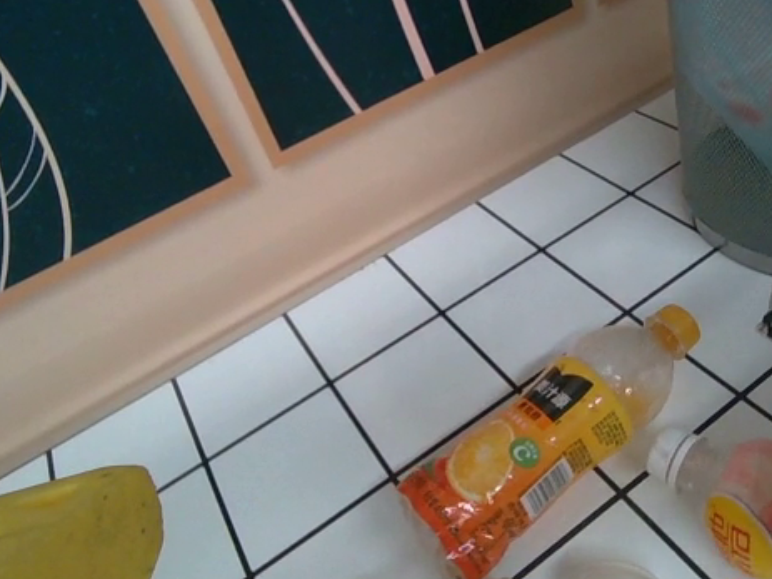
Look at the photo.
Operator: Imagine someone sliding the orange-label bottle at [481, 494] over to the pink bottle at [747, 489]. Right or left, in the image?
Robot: right
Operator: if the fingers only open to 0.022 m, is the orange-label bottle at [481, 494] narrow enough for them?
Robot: No
